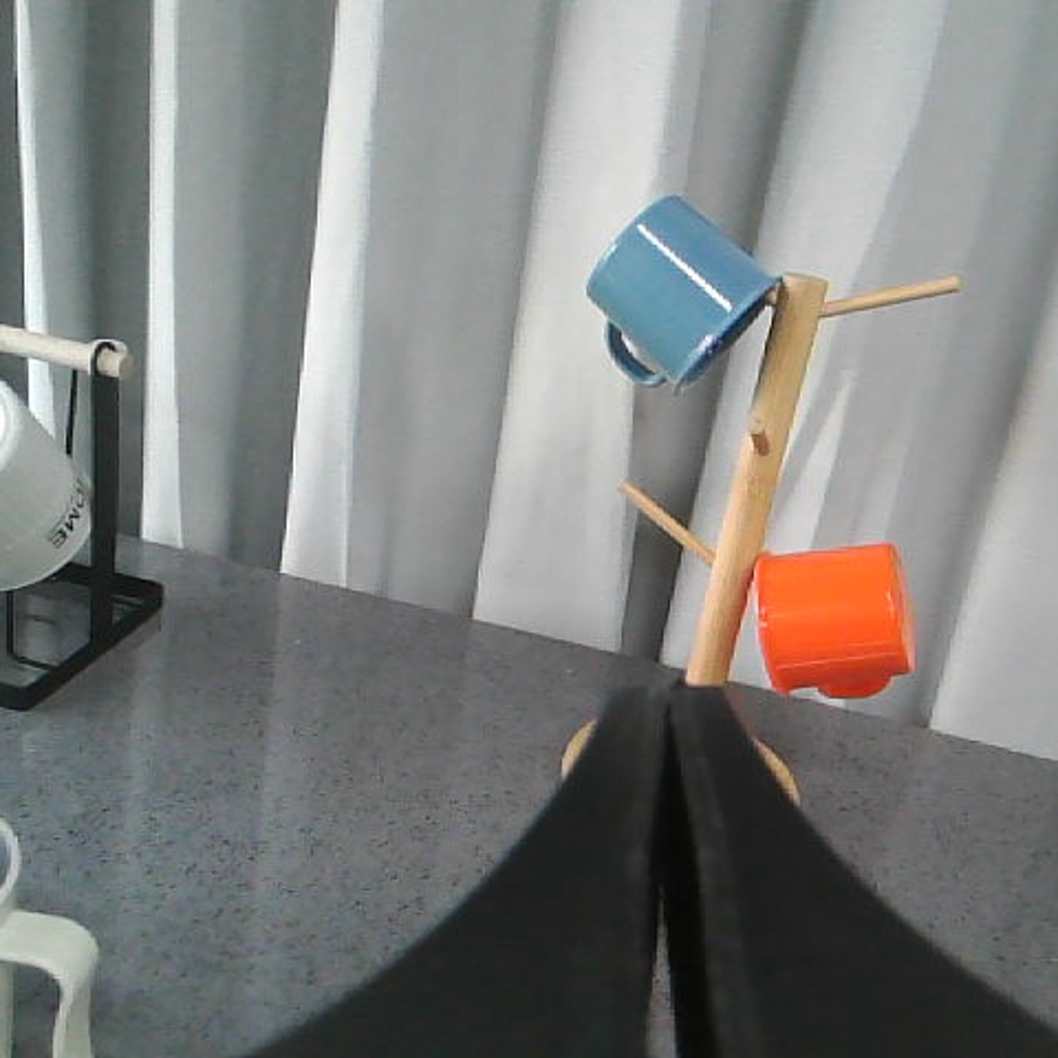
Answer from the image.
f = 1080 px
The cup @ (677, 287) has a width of 6.9 cm.
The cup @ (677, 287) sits 48.0 cm from the camera.
